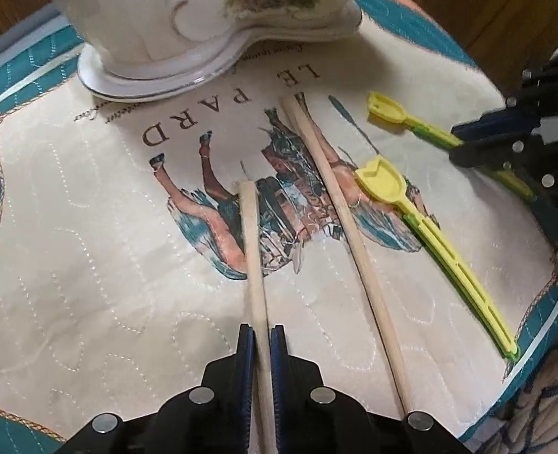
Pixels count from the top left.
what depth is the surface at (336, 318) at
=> 12.8 cm
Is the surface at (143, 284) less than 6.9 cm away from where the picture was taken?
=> No
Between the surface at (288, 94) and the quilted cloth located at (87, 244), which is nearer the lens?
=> The quilted cloth located at (87, 244)
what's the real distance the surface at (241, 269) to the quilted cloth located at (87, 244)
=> 7.5 cm
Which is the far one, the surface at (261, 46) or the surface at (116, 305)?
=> The surface at (261, 46)
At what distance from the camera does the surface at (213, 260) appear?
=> 13.1 cm
